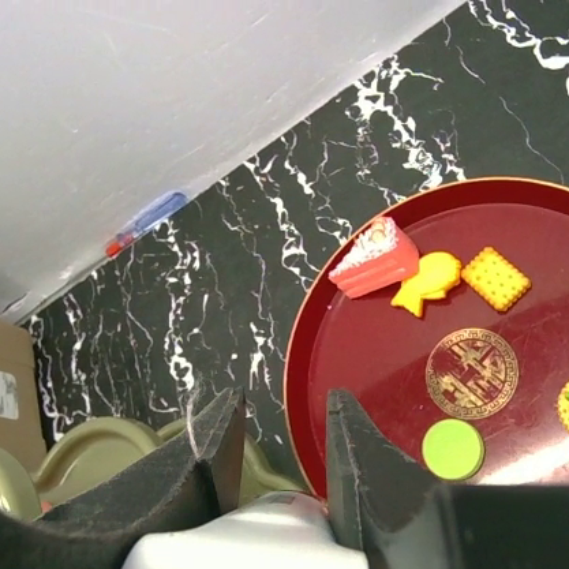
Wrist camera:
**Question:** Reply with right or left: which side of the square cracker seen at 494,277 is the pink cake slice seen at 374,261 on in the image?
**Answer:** left

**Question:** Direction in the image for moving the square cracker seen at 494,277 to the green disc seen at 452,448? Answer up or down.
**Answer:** down

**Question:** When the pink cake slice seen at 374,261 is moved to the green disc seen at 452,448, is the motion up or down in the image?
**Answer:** down

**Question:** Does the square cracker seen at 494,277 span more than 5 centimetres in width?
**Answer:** no

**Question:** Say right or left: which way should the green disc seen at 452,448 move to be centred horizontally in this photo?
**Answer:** left

